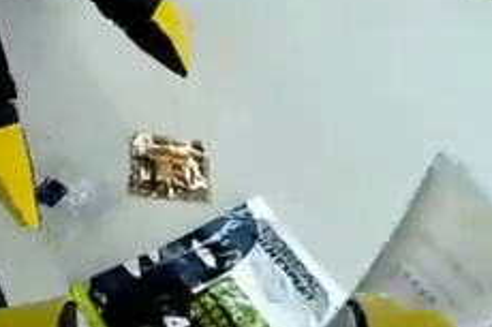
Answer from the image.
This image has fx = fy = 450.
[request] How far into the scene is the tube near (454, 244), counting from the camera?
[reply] The camera is 13.0 centimeters from the tube near (454, 244).
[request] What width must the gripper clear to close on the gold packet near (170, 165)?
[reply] I'd put it at 6.5 centimeters.
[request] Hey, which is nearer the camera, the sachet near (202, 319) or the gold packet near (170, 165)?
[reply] Closer: the sachet
